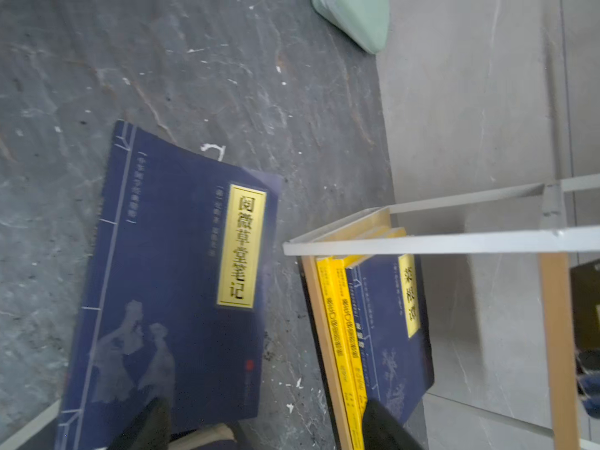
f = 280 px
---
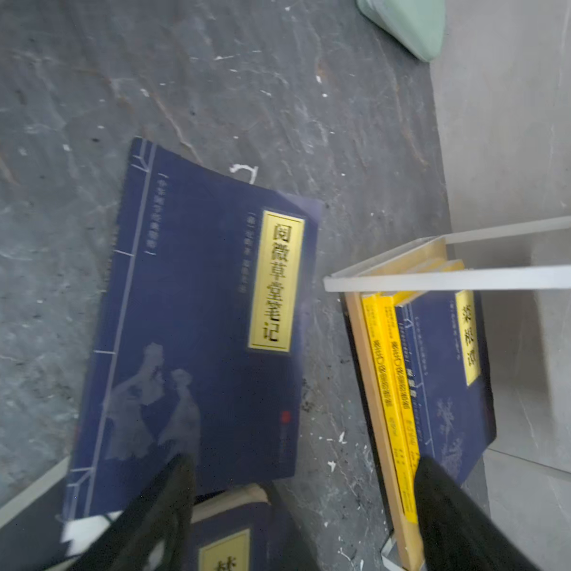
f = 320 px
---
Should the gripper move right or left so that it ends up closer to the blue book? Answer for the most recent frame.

Left.

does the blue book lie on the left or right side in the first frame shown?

Left.

